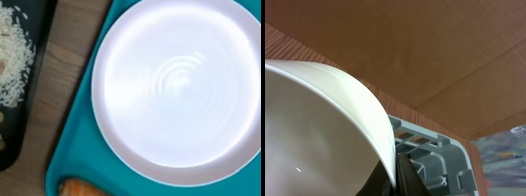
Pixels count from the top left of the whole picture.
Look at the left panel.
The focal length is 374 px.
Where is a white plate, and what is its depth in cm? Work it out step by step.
Position in the image: (186, 86)
Edge pixels: (143, 175), (230, 0)
Size in pixels = √((230 - 143)² + (175 - 0)²) = 195 px
Actual size ≈ 18.8 cm
Depth = focal length · actual size / size in pixels = 374 · 18.8 / 195 = 36.1 cm
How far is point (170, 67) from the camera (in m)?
0.37
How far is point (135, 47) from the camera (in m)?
0.36
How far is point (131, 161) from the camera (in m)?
0.35
